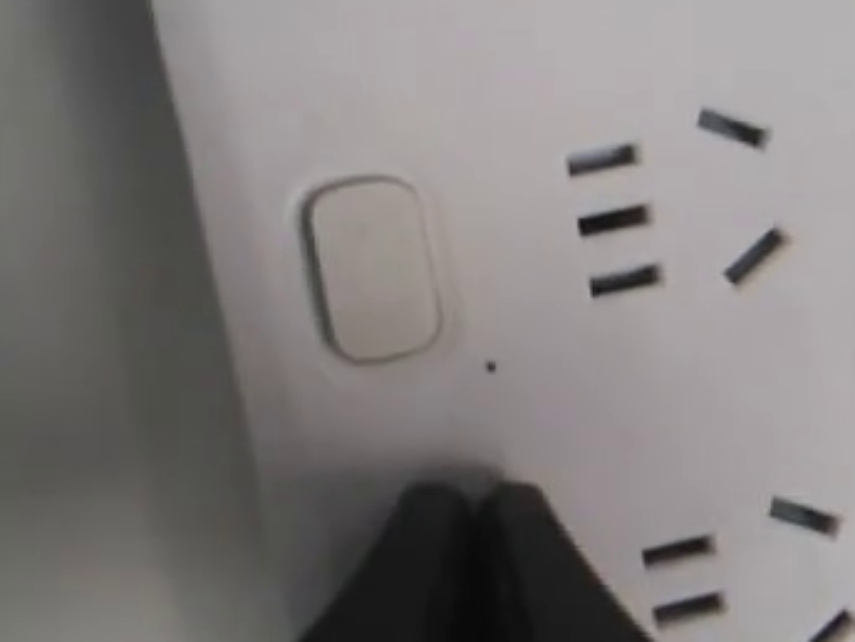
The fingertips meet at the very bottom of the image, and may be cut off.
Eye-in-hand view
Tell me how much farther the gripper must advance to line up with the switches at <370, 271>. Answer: 0.008m.
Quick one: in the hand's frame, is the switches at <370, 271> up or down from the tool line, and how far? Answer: 0.035m up.
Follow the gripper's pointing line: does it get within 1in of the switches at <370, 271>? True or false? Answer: False.
